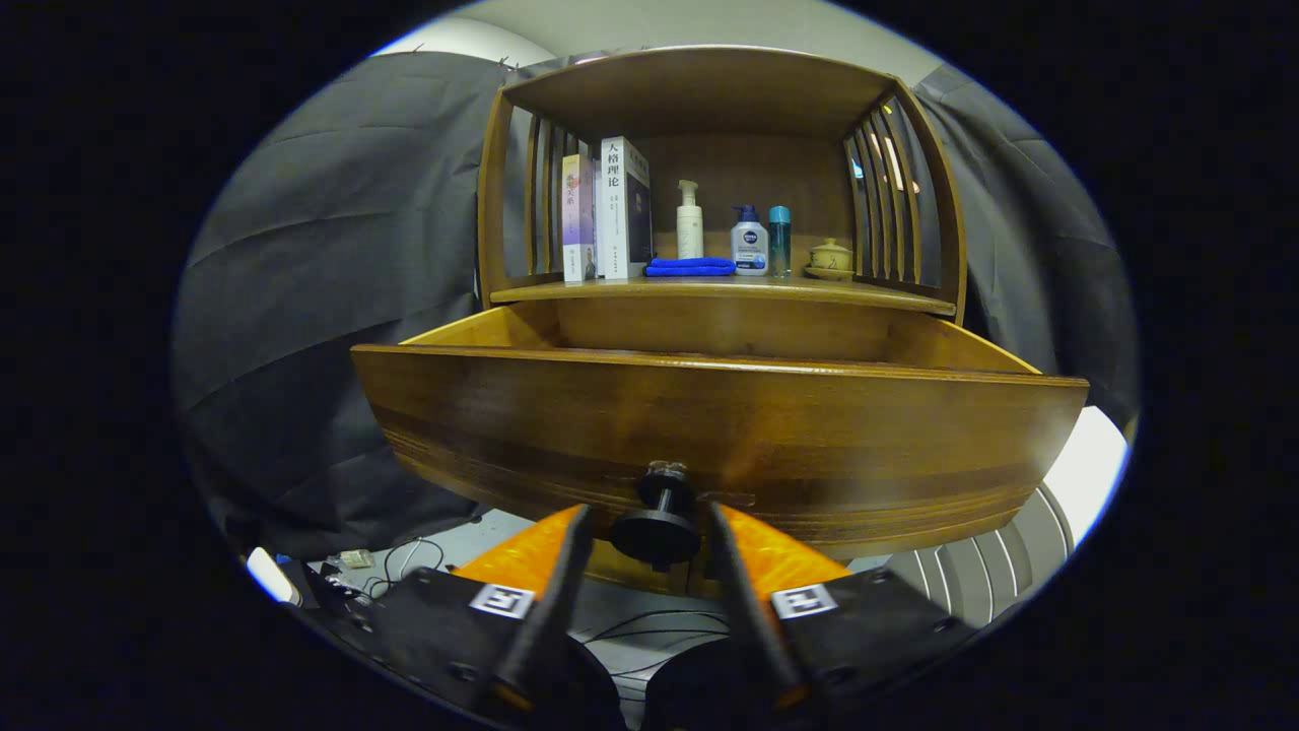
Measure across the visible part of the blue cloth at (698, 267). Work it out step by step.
Physical span ≈ 13.4 cm
Edges: (646, 267), (736, 267)
Apparent span = 736 - 646 = 90 px
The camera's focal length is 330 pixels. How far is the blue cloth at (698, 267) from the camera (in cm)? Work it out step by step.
Depth = focal length * physical span / apparent span = 330 * 13.4 / 90 = 49.1 cm
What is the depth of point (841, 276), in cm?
47.5
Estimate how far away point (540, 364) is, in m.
0.14
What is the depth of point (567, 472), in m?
0.18
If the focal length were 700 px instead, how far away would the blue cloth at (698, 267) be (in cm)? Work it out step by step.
Depth = focal length * physical span / apparent span = 700 * 13.4 / 90 = 104.2 cm
